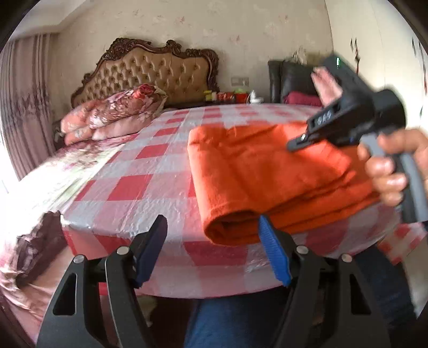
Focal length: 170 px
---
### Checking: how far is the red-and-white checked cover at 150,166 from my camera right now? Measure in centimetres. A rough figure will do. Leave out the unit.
24

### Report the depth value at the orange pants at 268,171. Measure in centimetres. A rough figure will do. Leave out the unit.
17

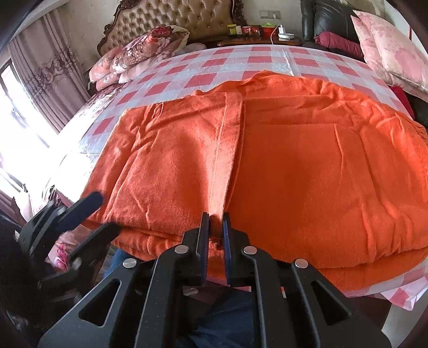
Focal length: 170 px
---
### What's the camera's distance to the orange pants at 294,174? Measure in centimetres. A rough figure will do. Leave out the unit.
13

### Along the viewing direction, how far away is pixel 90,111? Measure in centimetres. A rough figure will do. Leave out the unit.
116

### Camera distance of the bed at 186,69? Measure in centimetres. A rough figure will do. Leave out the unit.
36

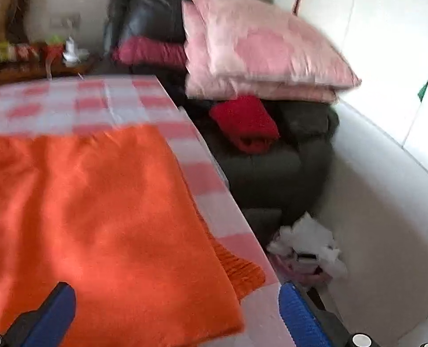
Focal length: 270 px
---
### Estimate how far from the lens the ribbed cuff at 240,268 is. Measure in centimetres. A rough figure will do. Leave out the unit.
17

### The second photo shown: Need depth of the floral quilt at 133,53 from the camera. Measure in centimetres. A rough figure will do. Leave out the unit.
91

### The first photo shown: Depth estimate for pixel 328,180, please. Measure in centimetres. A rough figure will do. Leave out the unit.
14

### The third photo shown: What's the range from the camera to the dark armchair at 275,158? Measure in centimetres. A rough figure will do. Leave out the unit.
86

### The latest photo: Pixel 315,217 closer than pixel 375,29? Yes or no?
No

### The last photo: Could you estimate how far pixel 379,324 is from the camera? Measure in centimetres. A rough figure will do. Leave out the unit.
67

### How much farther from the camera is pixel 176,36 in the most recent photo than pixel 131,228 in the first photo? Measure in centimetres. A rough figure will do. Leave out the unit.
94

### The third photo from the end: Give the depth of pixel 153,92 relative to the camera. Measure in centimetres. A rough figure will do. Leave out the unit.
120

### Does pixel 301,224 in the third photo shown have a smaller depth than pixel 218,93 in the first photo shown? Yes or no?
Yes

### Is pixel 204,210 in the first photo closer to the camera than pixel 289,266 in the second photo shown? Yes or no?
No

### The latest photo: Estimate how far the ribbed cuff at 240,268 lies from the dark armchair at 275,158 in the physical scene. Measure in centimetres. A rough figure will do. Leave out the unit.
72

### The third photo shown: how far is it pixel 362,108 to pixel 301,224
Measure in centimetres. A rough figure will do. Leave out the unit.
46

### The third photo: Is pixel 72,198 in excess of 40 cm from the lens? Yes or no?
No

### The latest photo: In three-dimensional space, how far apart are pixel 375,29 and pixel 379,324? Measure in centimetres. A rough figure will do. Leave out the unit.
96

